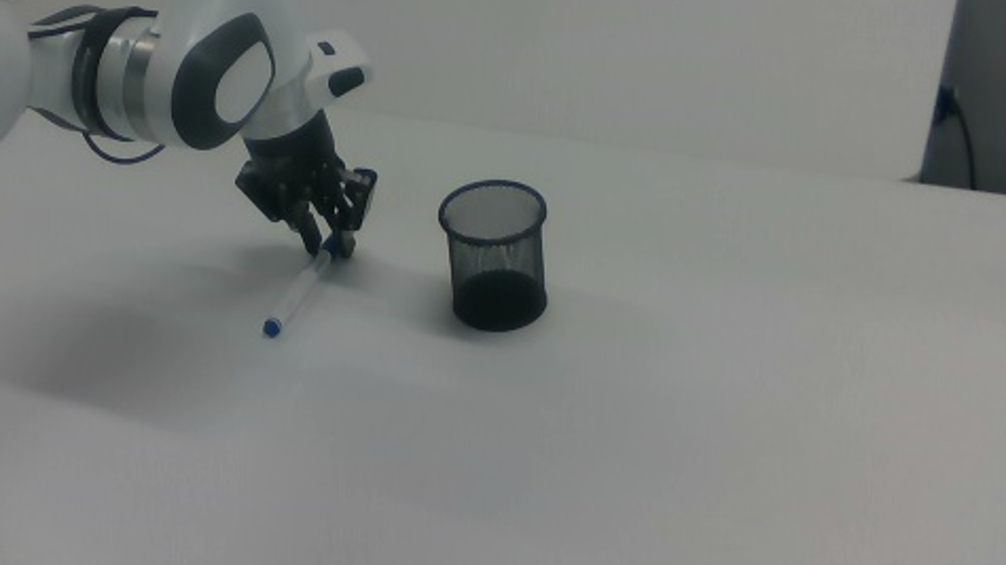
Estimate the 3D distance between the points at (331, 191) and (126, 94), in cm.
25.2
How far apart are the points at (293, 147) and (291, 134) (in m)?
0.011
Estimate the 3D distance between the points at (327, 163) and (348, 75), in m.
0.088
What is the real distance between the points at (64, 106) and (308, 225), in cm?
30.0
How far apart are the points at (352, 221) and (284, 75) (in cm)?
18.0
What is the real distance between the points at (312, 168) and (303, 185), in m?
0.032
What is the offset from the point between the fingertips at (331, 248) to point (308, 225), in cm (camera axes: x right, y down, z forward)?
-2.2, -2.3, -1.3
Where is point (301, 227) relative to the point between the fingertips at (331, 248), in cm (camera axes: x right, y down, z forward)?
-2.8, -2.1, -2.1
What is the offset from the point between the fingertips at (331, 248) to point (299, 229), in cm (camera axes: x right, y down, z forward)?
-2.9, -1.9, -2.1
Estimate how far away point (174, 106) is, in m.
0.930
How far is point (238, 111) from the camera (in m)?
0.961
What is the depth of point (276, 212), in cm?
118.8
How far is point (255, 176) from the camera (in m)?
1.171
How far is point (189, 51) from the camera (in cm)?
93.2
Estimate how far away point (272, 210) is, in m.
1.186
